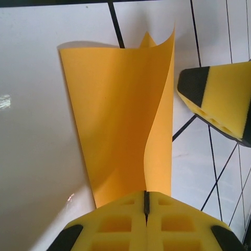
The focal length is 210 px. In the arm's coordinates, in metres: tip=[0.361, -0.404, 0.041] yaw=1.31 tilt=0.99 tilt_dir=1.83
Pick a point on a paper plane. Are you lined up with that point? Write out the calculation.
Paper plane: at (119, 115)
Spot straight below the gripper: (116, 192)
Gap right in the image ≈ 0.006 m
Gap up in the image ≈ 0.040 m
Image right, in the arm's axes = (cos(yaw), sin(yaw)) = (cos(1.31), sin(1.31)) = (0.258, 0.966)
Image up, in the arm's axes = (-sin(yaw), cos(yaw)) = (-0.966, 0.258)
Move = gap right × image right + gap up × image up = 0.006 × (0.258, 0.966) + 0.040 × (-0.966, 0.258) = (-0.037, 0.016) m
Goal = tip + move = (0.361, -0.404) + (-0.037, 0.016) = (0.324, -0.388) m
Length of the move = √((-0.037)² + 0.016²) = 0.040 m
Lined up (within 0.02 m)? 0.040 ≥ 0.02, so no
